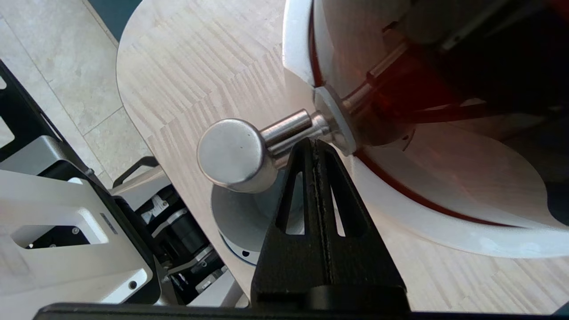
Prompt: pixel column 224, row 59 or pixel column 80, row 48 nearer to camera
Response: Pixel column 224, row 59 is nearer the lens.

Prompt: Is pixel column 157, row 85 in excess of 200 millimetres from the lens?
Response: yes

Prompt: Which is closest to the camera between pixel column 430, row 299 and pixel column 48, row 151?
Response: Pixel column 430, row 299 is closer.

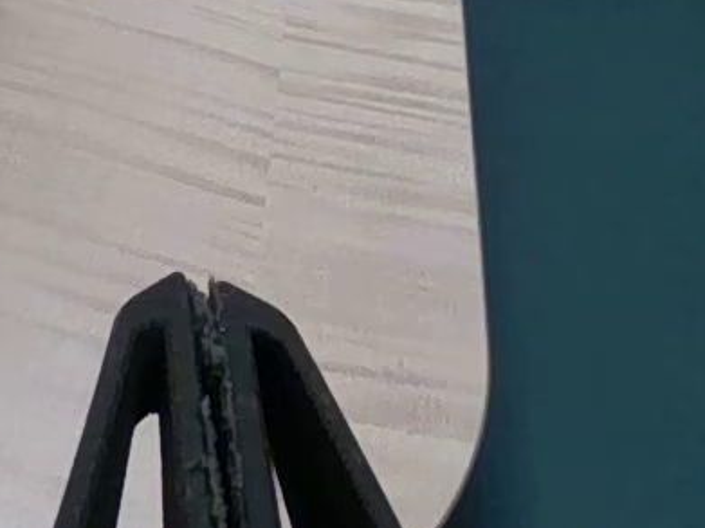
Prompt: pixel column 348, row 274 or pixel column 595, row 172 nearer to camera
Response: Pixel column 348, row 274 is nearer the lens.

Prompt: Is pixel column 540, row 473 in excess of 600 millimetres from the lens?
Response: yes

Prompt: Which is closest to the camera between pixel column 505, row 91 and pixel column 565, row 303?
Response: Pixel column 565, row 303 is closer.

